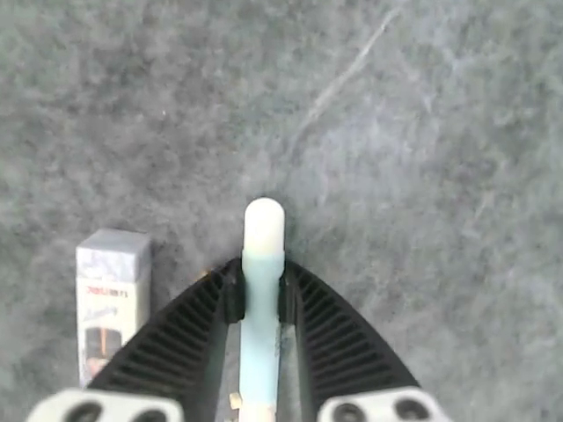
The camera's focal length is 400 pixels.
1. how much behind the surface at (346, 362) is the surface at (235, 162)
A. 2.0 cm
B. 3.5 cm
A
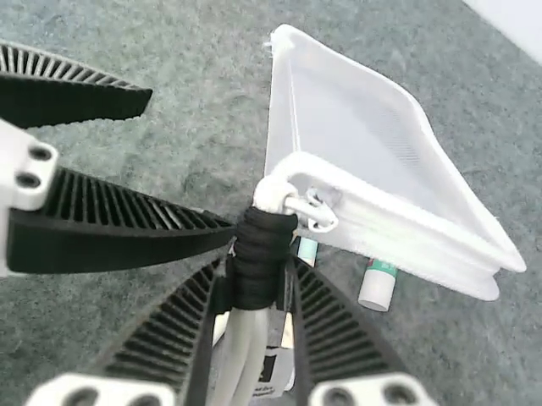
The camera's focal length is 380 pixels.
2. how much behind the surface at (28, 61) is the surface at (395, 302)
A. 7.9 cm
B. 13.1 cm
B
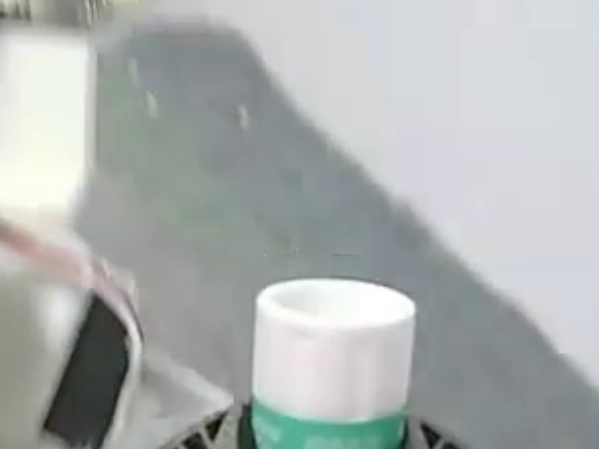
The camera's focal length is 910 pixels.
3. how much behind the surface at (325, 346) is the surface at (449, 120)
A. 67.0 cm
B. 44.4 cm
C. 29.4 cm
D. 101.0 cm
B
